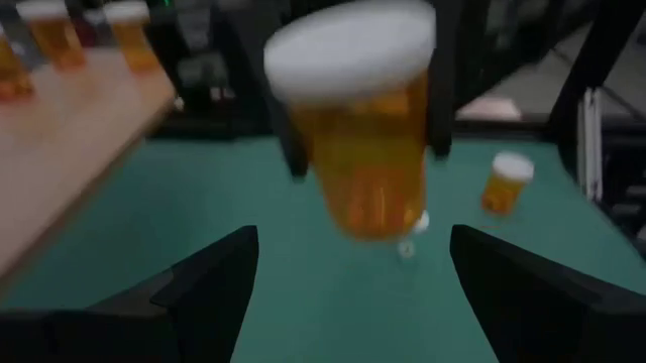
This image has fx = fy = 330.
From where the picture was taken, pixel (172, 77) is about 15.7 cm away.
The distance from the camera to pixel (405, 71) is 7.5 cm.
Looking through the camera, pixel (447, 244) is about 37.9 cm away.
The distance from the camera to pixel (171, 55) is 15.5 cm.
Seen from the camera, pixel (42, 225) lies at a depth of 20.3 cm.
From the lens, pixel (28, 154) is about 26.2 cm away.
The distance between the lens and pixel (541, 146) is 51.9 cm.
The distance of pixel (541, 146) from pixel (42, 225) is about 61.7 cm.
